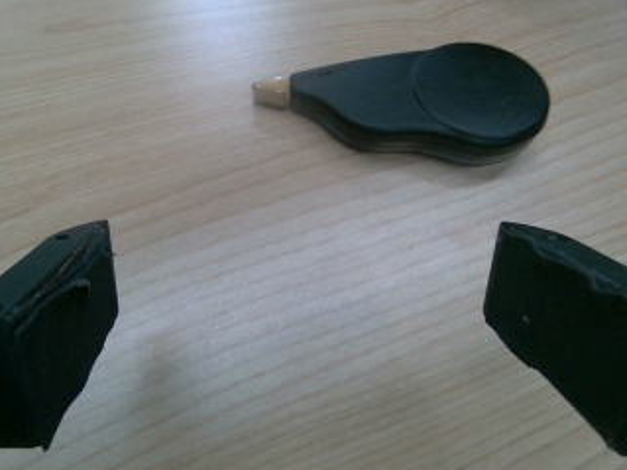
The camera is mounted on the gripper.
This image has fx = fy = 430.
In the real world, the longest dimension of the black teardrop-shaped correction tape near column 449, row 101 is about 0.099m.
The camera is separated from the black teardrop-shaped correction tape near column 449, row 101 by 0.146m.
